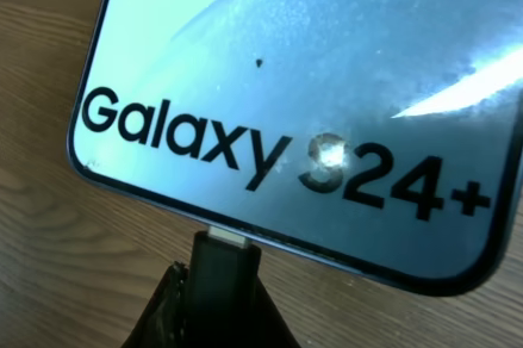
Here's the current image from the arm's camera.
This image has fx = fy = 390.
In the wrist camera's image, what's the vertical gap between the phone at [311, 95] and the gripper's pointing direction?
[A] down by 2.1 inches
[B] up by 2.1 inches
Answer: [B] up by 2.1 inches
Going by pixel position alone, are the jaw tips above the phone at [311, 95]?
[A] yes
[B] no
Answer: [B] no
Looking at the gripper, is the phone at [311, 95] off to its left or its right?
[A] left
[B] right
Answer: [B] right
